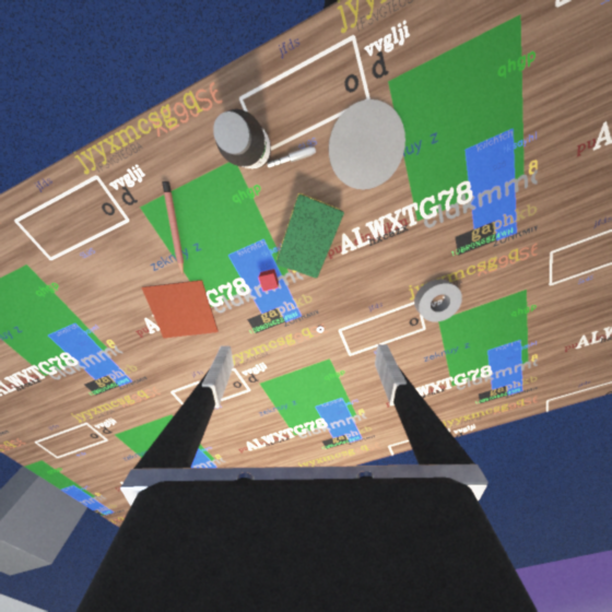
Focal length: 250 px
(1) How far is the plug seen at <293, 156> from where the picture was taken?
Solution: Around 0.319 m.
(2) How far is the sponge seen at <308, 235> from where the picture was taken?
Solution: Around 0.342 m.
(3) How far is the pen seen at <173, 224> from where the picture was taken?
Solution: Around 0.352 m.
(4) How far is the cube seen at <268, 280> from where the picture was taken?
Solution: Around 0.377 m.
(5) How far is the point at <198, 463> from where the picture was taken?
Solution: Around 0.605 m.
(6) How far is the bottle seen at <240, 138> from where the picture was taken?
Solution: Around 0.220 m.
